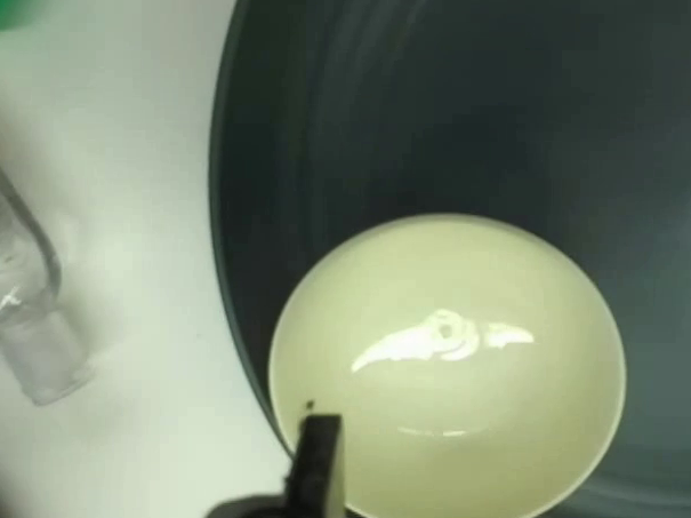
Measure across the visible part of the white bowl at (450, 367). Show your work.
Physical size ~ 7.8 cm
Edge pixels: (329, 252), (570, 494)
Size in pixels = sqrt((570 - 329)**2 + (494 - 252)**2) = 342 px
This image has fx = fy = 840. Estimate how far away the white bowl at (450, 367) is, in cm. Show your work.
Distance = focal length * physical size / size in pixels = 840 * 7.8 / 342 = 19.2 cm
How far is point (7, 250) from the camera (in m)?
0.212
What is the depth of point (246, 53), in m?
0.206
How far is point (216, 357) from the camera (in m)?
0.243
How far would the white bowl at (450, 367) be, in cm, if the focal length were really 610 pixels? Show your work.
Distance = focal length * physical size / size in pixels = 610 * 7.8 / 342 = 13.9 cm
